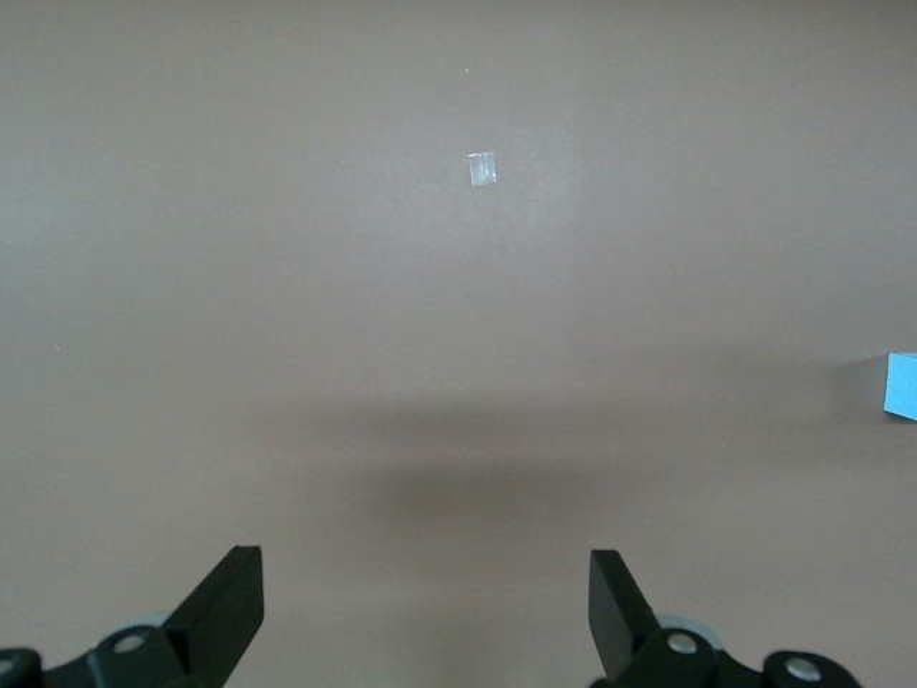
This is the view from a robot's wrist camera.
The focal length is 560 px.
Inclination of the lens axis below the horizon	83°
